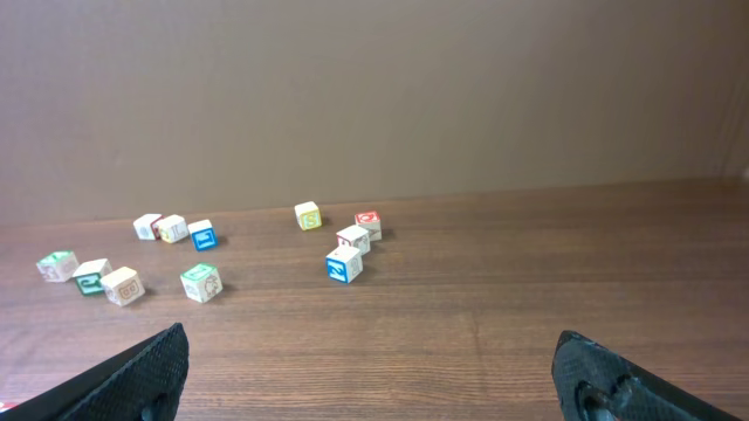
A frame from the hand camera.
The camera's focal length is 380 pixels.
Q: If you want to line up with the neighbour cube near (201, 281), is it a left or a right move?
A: left
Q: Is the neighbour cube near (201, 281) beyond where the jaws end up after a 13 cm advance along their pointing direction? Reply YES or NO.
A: YES
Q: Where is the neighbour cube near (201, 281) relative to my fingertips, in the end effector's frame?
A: 19.0 cm to the left, then 17.7 cm down, then 27.8 cm forward
